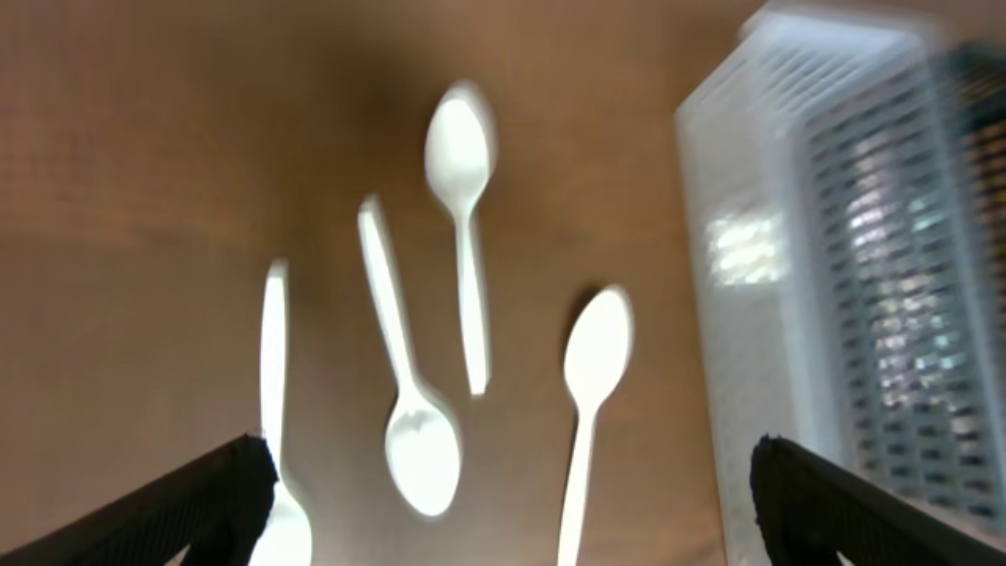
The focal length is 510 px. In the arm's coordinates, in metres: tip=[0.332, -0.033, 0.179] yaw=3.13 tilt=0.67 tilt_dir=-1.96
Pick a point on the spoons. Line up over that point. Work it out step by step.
Spoons: pixel (420, 453)
Spot straight below the gripper: (405, 401)
Offset right in the picture ≈ 0.009 m
Offset up in the picture ≈ -0.027 m
Picture right, in the arm's axes = (cos(yaw), sin(yaw)) = (cos(3.13), sin(3.13)) = (-1.000, 0.012)
Picture up, in the arm's axes = (-sin(yaw), cos(yaw)) = (-0.012, -1.000)
Move = offset right × picture right + offset up × picture up = 0.009 × (-1.000, 0.012) + (-0.027) × (-0.012, -1.000) = (-0.009, 0.027) m
Target = tip + move = (0.332, -0.033) + (-0.009, 0.027) = (0.323, -0.006) m
Distance to move = √((-0.009)² + 0.027²) = 0.028 m
Lined up to begin with (within 0.02 m)? 0.028 ≥ 0.02, so no
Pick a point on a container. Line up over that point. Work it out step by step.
Container: pixel (818, 236)
Spot straight below the gripper: (405, 401)
Offset right in the picture ≈ 0.287 m
Offset up in the picture ≈ 0.113 m
Picture right, in the arm's axes = (cos(yaw), sin(yaw)) = (cos(3.13), sin(3.13)) = (-1.000, 0.012)
Picture up, in the arm's axes = (-sin(yaw), cos(yaw)) = (-0.012, -1.000)
Move = offset right × picture right + offset up × picture up = 0.287 × (-1.000, 0.012) + 0.113 × (-0.012, -1.000) = (-0.288, -0.110) m
Target = tip + move = (0.332, -0.033) + (-0.288, -0.110) = (0.044, -0.143) m
Distance to move = √((-0.288)² + (-0.110)²) = 0.308 m
Lined up to begin with (within 0.02 m)? 0.308 ≥ 0.02, so no
